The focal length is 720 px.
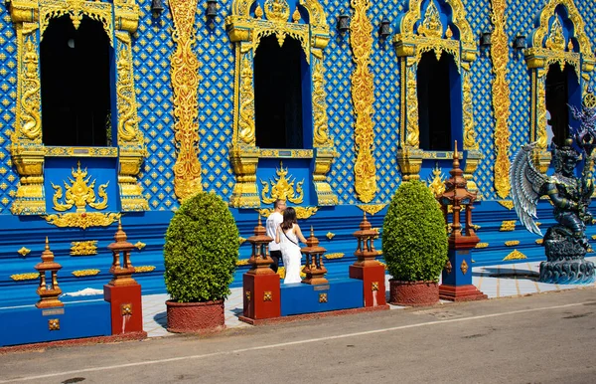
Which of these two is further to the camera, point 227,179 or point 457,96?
point 457,96

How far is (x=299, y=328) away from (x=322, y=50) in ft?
22.7

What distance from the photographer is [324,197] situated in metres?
14.1

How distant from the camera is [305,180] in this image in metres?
14.2

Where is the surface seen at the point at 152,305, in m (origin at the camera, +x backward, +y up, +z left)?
(-11.27, -1.77, 2.27)

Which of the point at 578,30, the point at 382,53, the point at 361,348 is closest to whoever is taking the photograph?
the point at 361,348

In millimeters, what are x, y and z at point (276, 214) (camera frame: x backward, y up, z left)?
(-11680, -361, 345)

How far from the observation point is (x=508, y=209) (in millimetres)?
16875

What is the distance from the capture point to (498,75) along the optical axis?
55.7 feet

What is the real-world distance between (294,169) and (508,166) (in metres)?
5.86

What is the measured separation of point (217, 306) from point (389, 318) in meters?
2.40

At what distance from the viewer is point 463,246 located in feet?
38.7

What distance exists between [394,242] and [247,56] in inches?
191

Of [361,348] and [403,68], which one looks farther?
[403,68]

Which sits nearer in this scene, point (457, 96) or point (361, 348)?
point (361, 348)

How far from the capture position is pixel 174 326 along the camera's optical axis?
913 centimetres

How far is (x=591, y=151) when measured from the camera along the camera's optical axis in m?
13.6

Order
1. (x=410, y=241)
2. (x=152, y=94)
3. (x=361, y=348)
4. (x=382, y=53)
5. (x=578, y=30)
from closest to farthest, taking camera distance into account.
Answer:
(x=361, y=348), (x=410, y=241), (x=152, y=94), (x=382, y=53), (x=578, y=30)

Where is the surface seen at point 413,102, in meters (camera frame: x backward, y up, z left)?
(-15.41, 1.89, -2.46)

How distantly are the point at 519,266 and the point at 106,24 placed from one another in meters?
10.2

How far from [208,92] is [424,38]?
5.21m

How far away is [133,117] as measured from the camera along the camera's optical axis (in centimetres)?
1245

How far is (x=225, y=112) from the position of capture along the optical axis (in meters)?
13.4
